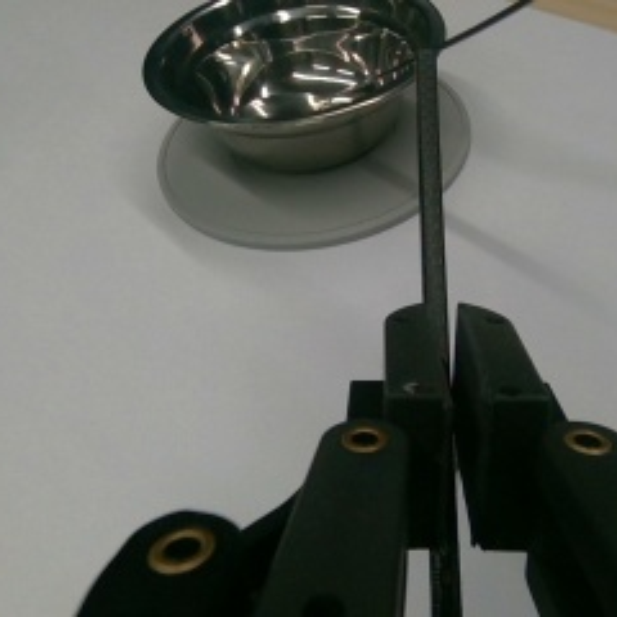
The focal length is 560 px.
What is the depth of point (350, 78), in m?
0.300
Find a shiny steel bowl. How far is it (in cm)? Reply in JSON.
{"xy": [286, 70], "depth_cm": 30.1}
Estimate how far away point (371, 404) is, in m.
0.086
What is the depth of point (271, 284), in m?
0.233
